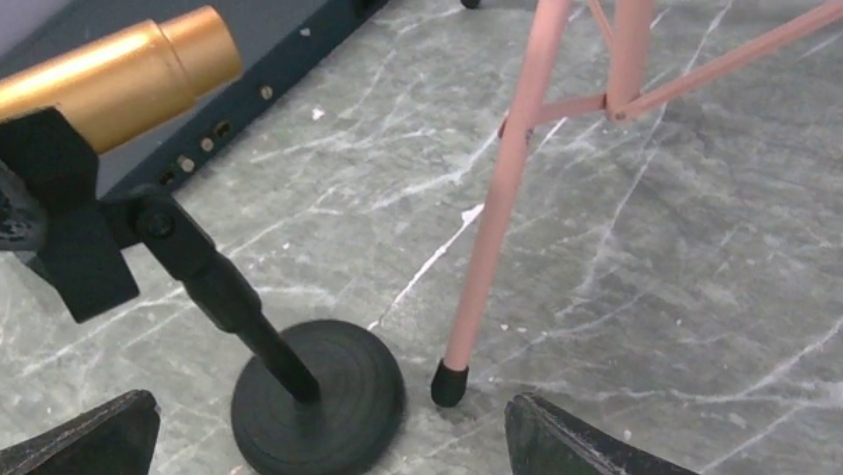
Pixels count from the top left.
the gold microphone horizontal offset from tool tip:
5.4 cm to the left
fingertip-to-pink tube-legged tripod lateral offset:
17.0 cm to the right
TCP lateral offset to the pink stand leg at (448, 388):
5.9 cm to the right
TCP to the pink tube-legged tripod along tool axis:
26.2 cm
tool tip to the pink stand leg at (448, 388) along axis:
11.6 cm
